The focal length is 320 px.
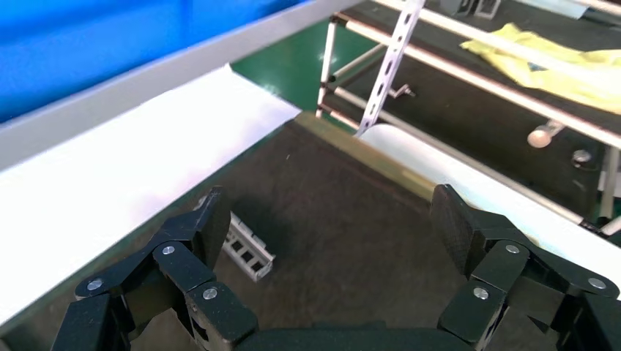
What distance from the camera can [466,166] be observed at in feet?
2.117

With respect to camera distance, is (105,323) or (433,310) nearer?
(105,323)

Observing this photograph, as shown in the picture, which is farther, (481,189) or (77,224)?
(481,189)

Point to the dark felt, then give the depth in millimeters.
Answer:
(351,219), 483 millimeters

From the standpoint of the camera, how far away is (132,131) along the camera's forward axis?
0.552 m

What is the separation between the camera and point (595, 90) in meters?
0.831

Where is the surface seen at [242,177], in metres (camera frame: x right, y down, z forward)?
(-0.107, -0.003, 0.498)

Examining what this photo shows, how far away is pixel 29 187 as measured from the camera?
45.0 centimetres

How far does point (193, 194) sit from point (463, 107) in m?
1.403

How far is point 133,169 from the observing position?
0.505m

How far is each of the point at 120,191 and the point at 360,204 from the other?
0.366 meters

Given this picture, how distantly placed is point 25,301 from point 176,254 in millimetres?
393

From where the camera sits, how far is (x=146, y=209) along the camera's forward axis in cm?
46.4

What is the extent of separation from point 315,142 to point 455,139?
3.290ft

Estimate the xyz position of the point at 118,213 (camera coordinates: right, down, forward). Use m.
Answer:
(-0.276, 0.048, 0.453)

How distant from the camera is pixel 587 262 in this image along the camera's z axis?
0.566 m

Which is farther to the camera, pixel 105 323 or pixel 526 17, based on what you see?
pixel 526 17

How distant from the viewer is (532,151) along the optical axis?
4.634 ft
